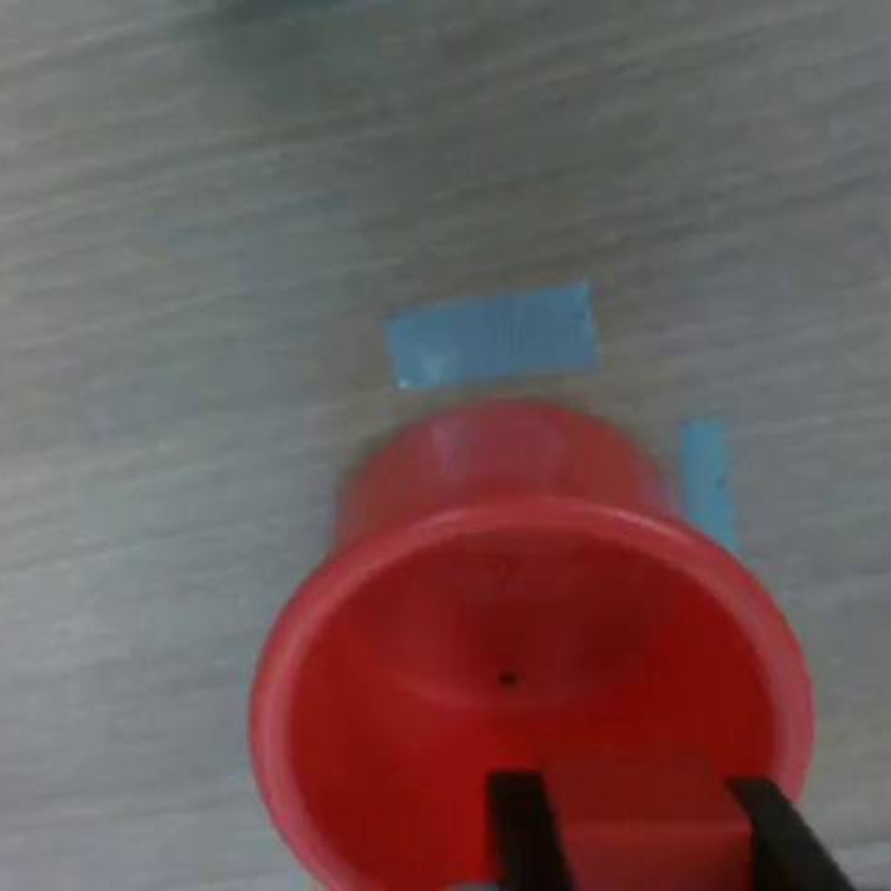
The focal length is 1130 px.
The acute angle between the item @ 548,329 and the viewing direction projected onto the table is 83°.
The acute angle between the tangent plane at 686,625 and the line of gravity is 1°.
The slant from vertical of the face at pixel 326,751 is 2°.
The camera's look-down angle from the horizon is 68°.
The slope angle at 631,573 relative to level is 13°.
